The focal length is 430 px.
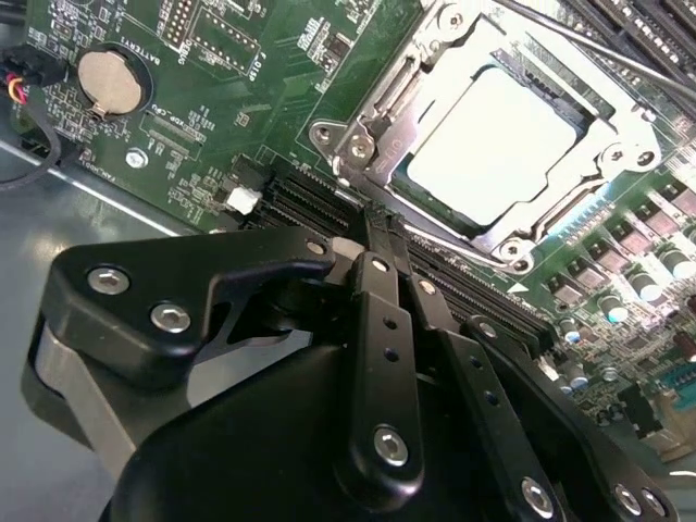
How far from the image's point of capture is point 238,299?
92 mm

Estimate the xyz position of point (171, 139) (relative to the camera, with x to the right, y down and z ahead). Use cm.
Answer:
(-6.2, -4.2, 15.3)

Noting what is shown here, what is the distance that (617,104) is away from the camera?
133mm

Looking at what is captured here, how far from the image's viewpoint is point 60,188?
0.501ft

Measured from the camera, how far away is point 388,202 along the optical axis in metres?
0.159

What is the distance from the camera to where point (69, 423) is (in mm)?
75

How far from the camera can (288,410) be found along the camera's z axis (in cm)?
6.9

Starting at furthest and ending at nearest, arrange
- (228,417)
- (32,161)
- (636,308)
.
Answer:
(636,308) > (32,161) > (228,417)

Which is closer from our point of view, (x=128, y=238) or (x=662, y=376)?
(x=128, y=238)

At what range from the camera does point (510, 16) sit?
0.398 feet

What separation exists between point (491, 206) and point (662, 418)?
14.2cm

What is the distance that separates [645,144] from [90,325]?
0.536ft

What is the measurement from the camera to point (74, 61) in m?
0.139

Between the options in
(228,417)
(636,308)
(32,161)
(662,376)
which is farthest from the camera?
(662,376)

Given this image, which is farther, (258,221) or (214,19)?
(258,221)

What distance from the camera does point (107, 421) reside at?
0.063 metres

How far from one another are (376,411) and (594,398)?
0.659ft

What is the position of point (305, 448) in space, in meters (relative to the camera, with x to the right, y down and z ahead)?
(-0.006, 0.028, 0.064)

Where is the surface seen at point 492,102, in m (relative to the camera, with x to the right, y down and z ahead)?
(0.044, -0.047, 0.130)

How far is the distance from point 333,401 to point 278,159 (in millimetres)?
102

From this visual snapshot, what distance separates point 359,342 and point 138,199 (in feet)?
0.411

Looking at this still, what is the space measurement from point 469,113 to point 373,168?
3.5 cm
